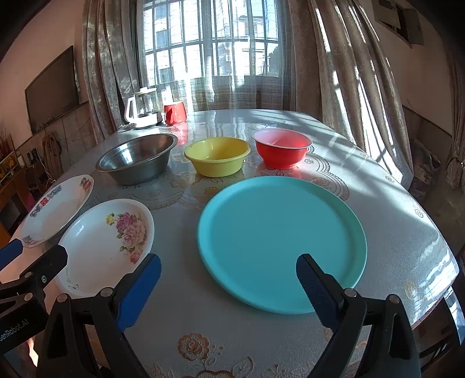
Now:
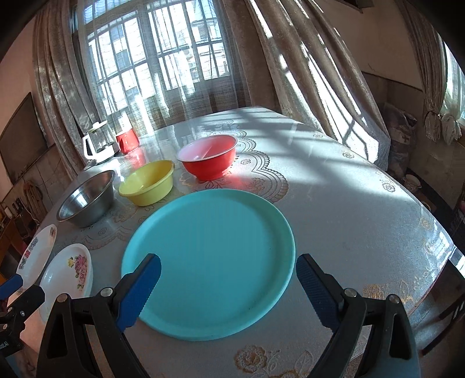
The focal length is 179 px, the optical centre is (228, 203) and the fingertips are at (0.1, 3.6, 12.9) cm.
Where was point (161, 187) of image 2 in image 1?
[236, 162]
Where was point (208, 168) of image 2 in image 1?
[281, 157]
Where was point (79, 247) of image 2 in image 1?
[131, 203]
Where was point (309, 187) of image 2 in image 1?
[364, 197]
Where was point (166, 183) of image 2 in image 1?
[241, 160]
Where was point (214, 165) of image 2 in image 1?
[287, 156]
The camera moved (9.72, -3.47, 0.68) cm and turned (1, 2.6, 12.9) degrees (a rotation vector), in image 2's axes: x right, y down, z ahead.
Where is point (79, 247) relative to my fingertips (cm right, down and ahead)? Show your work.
Match in image 1: (131, 203)
Lens distortion: too large to triangulate
Estimated depth ≈ 20.0 cm
Right of the camera ≈ -23.1 cm
Down from the camera ≈ 6.8 cm
Offset = (right, down, depth) - fingertips = (-23.1, 6.8, 20.0) - (0.1, 3.6, 12.9) = (-23.2, 3.2, 7.1) cm
Between the fingers? no
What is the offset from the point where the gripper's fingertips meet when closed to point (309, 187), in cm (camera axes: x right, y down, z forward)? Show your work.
Match in image 1: (364, 197)
Lens distortion: too large to triangulate
Estimated depth ≈ 25.2 cm
Right of the camera ≈ 12.3 cm
Down from the camera ≈ -2.4 cm
Offset = (right, down, depth) - fingertips = (12.3, -2.4, 25.2) - (0.1, 3.6, 12.9) = (12.2, -6.0, 12.3) cm
Between the fingers? no
